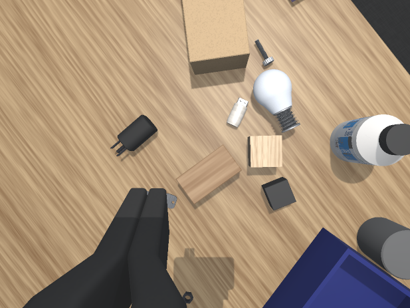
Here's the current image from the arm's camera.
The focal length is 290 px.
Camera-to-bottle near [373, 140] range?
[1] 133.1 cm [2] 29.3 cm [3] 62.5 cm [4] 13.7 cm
[2] 29.3 cm
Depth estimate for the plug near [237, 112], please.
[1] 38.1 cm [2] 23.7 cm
[1] 38.1 cm
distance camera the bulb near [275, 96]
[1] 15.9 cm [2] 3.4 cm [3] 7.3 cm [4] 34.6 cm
[4] 34.6 cm
